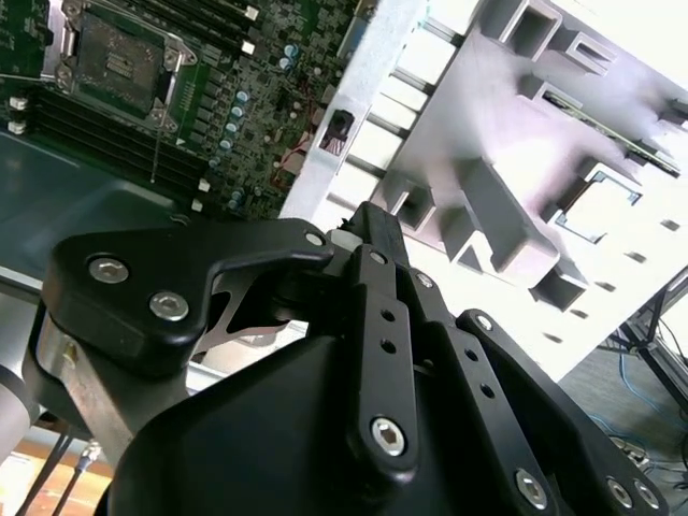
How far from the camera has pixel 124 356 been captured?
0.225 ft

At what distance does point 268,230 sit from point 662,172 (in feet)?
1.177

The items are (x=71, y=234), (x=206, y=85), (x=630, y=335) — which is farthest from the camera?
(x=630, y=335)

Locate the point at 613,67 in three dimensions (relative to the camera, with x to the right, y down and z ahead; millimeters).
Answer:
(203, -141, 315)

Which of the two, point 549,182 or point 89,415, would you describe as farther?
point 549,182

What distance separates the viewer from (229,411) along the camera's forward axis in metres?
0.062

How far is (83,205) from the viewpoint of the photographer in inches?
12.53

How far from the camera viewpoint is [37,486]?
0.459 m

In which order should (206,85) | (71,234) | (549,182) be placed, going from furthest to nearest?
(549,182) → (206,85) → (71,234)

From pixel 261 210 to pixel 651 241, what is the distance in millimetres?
366

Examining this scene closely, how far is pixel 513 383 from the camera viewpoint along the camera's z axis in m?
0.102

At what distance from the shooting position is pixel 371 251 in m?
0.123

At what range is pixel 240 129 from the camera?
33.8 cm

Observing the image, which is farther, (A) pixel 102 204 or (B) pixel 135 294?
(A) pixel 102 204

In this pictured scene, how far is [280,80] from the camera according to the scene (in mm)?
317

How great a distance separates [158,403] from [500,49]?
0.337 m

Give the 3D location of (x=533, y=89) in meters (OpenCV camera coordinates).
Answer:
(0.141, -0.122, 0.312)

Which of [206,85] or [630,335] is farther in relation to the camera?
[630,335]

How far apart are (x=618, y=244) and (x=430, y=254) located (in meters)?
0.178

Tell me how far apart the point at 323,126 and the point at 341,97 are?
15mm

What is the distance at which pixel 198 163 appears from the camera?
352mm

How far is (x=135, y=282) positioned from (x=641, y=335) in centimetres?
135.5

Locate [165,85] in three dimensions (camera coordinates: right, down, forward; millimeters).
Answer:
(-134, -129, 320)
